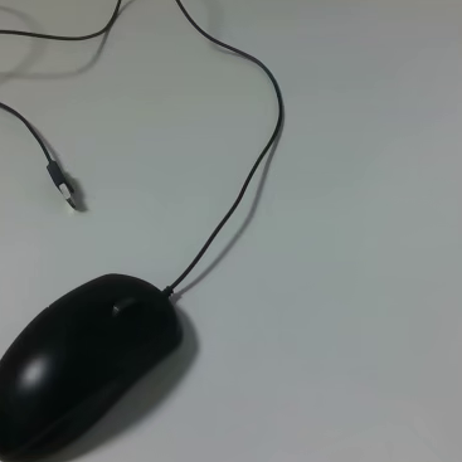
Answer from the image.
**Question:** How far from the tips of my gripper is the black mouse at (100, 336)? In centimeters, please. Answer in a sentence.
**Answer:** The separation between the fingertips and the black mouse at (100, 336) measures 26.6 cm.

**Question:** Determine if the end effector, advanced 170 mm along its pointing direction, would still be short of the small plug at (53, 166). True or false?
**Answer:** true

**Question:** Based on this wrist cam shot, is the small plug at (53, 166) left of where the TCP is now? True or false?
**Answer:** true

